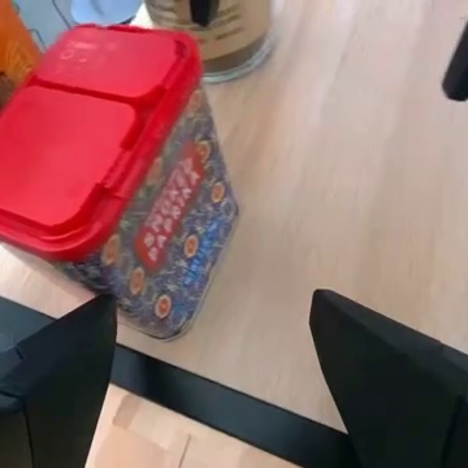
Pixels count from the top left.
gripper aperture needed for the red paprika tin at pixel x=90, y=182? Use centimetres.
6.1 centimetres
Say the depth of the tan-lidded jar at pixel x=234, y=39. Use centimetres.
18.1 centimetres
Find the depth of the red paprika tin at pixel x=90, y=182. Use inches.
3.4 inches
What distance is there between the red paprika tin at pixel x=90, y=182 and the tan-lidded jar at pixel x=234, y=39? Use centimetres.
12.7 centimetres
